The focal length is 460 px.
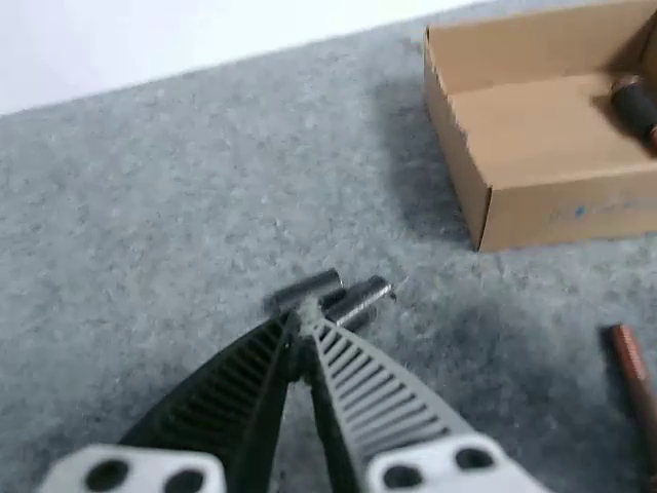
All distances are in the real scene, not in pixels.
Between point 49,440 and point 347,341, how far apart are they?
17.9 cm

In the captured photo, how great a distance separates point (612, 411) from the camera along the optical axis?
18.9cm

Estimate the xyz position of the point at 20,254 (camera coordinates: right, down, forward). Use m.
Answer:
(-0.195, 0.005, 0.294)

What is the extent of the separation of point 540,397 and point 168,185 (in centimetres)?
25.5

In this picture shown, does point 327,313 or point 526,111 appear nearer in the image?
point 327,313

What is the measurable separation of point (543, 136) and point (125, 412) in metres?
0.286

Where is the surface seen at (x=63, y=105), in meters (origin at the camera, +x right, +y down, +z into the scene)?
(-0.231, -0.122, 0.404)

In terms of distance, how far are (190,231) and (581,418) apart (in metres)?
0.226

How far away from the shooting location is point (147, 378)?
227 mm

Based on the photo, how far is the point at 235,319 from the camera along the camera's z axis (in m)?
0.241

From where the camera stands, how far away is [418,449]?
0.077m

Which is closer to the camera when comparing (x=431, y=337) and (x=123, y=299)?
(x=431, y=337)

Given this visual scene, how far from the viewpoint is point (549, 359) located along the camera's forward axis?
0.206 m

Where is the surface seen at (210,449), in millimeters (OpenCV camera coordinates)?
(-21, 36, 82)

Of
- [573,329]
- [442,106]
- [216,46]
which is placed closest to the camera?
[573,329]

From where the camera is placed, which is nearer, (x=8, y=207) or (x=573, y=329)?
(x=573, y=329)

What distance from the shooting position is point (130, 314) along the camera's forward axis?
0.252m

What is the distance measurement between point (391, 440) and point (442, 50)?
0.951ft

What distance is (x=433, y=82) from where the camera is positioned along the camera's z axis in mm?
286

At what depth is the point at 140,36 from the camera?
1.253 feet

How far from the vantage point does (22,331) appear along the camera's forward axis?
0.838 ft

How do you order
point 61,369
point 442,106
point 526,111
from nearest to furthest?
point 61,369 → point 442,106 → point 526,111

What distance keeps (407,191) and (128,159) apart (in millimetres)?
206
